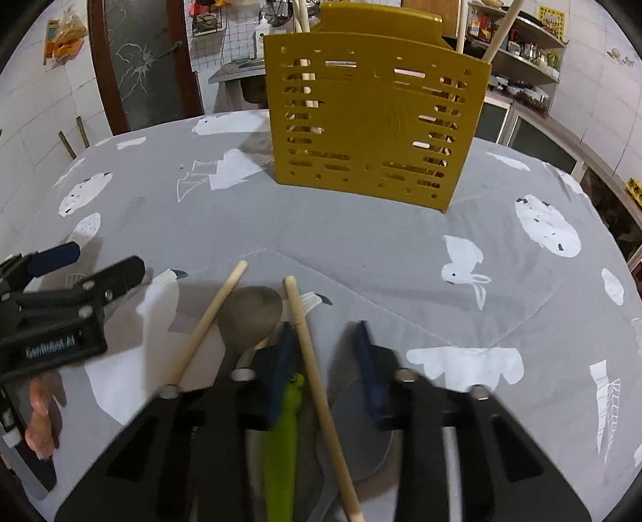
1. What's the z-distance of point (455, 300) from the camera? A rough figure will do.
14 cm
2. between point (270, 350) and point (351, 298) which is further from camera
point (351, 298)
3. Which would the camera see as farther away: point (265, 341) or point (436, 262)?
point (436, 262)
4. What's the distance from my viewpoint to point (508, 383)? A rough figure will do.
10 cm
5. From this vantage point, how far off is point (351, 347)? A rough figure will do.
12 cm
